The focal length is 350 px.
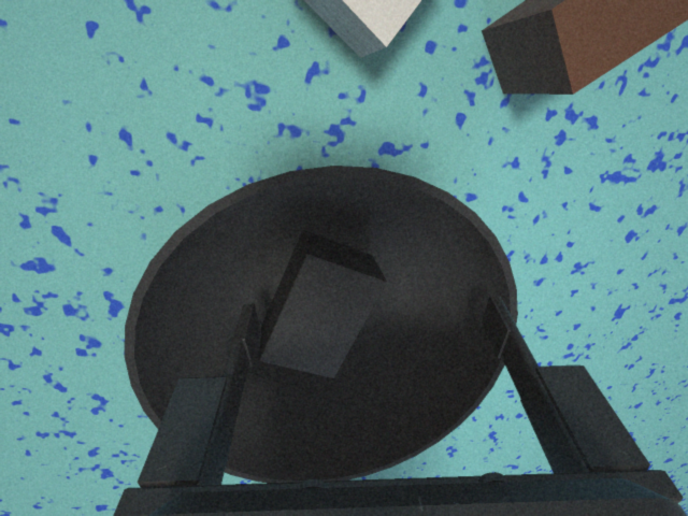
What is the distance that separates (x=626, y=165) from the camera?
16.0 centimetres

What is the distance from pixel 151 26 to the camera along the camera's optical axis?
0.11 metres

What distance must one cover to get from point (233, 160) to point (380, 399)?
0.429ft

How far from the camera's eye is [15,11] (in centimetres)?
10.4

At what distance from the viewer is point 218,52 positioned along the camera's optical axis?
4.60 inches

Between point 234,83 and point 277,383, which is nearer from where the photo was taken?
point 234,83

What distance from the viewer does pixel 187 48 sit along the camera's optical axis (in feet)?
0.38

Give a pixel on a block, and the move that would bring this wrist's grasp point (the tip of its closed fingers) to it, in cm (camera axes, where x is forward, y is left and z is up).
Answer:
[319,305], offset (0.1, 1.9, 0.2)

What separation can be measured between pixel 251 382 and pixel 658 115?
0.22 metres

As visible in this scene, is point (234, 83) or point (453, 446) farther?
point (453, 446)

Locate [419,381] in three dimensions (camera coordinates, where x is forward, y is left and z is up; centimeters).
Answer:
(17.1, -3.7, -6.0)

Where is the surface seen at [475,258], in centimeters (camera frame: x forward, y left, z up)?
(13.4, -5.1, 0.0)

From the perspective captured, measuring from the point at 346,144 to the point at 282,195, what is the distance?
37mm

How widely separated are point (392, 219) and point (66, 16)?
0.12 meters

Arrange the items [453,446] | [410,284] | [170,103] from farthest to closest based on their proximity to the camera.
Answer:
[453,446], [410,284], [170,103]

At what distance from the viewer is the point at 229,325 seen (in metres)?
0.15

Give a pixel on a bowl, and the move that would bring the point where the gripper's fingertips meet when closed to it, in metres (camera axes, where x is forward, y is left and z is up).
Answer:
(391, 361), offset (0.047, -0.014, -0.032)

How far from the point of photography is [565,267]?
18.0 cm

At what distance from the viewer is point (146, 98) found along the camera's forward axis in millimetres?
119
